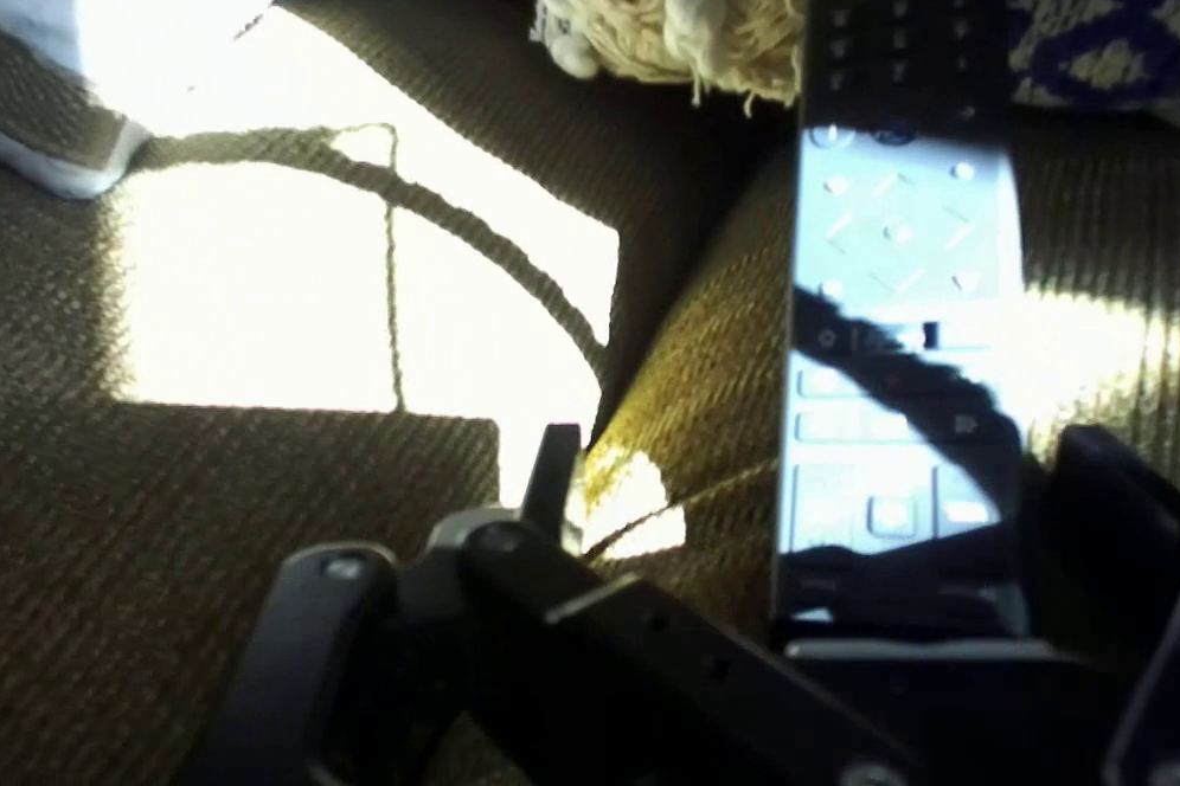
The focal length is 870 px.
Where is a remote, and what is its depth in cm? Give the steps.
Location: (904, 446)
Opposite edges: (792, 287), (1022, 285)
Span in the image = sqrt((1022 - 792)**2 + (287 - 285)**2) = 230 px
Physical span ~ 4.4 cm
Depth = focal length * physical span / span in the image = 870 * 4.4 / 230 = 16.6 cm
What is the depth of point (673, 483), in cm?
20.1
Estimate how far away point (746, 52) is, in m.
0.237
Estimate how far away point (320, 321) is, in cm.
21.3
